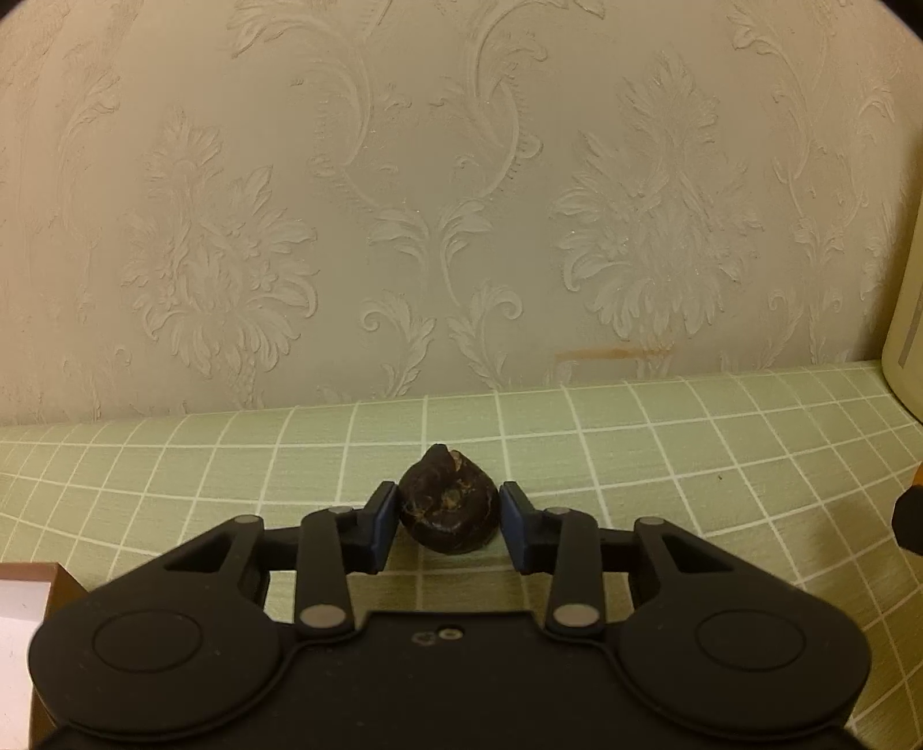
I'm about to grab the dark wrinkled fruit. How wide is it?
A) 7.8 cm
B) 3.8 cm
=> B) 3.8 cm
